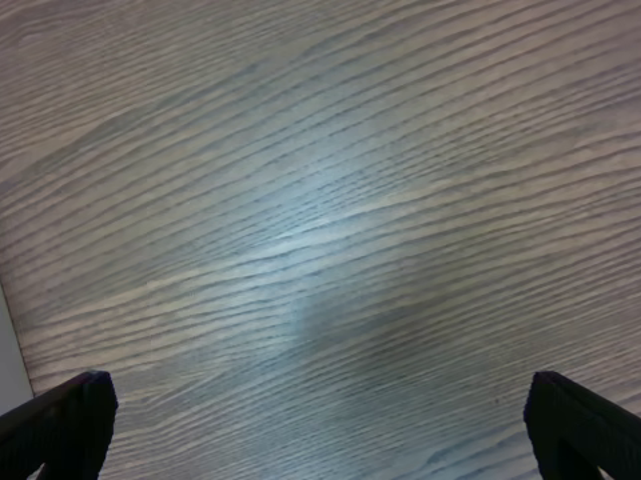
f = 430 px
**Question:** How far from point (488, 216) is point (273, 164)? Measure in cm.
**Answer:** About 14.7 centimetres

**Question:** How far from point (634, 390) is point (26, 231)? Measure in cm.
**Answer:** About 42.1 centimetres

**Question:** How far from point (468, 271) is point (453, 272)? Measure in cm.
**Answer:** About 1.0 centimetres

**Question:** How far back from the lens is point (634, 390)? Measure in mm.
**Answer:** About 275 millimetres

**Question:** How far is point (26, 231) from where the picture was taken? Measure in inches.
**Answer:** About 11.9 inches

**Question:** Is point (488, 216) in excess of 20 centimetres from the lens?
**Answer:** Yes

